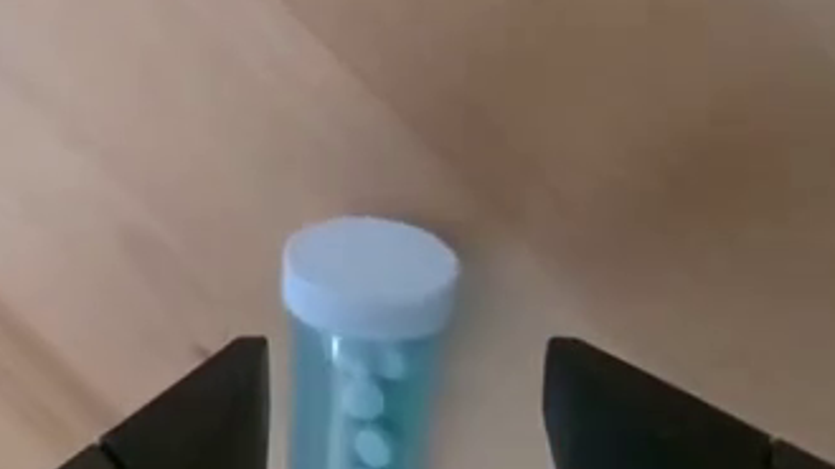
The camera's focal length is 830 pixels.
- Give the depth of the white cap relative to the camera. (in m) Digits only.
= 0.124
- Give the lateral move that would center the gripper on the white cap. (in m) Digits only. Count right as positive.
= -0.006
